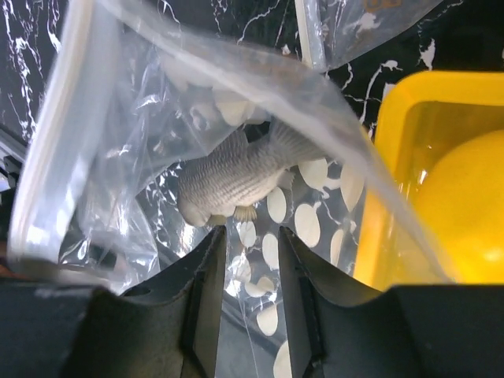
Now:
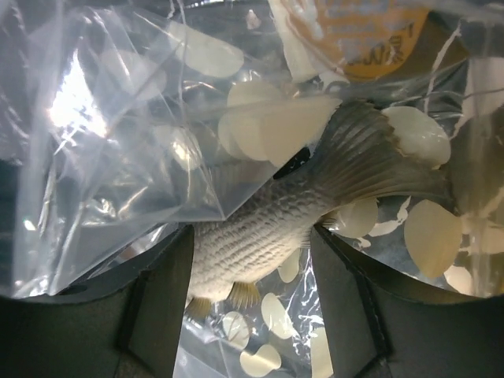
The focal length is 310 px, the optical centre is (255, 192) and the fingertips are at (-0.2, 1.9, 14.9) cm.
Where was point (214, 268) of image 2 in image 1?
[220, 198]
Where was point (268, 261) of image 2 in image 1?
[256, 194]
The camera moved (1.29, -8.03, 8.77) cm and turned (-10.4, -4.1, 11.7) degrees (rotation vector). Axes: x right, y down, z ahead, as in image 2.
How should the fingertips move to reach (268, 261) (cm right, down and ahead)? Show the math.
In image 1: (256, 194)
Lens distortion: small
With the camera's turn undone = (256, 194) rotated by (10.4, 4.1, -11.7) degrees = (273, 135)
Disparity in y = 135 − 261 = -126 px
Pixels from centre = 135 − 192 = -57 px
Depth = (focal length × move down − pixels from centre × move ahead) / disparity = (310 × (-8.03) − (-57) × 8.77) / (-126) = (-2489.3 − (-499.89)) / (-126) = -1989.41 / (-126) = 15.8 cm
Right of the camera = (x − centre x) × depth / focal length = (268 − 255) × 15.8 / 310 = 0.7 cm
Down from the camera = (y − centre y) × depth / focal length = (261 − 192) × 15.8 / 310 = 3.5 cm
From the fingertips = (right, down, depth) − fingertips = (0.7, 3.5, 15.8) − (-0.2, 1.9, 14.9) = (0.9, 1.6, 0.9) cm
Would closing now pinch that exact spot? maybe
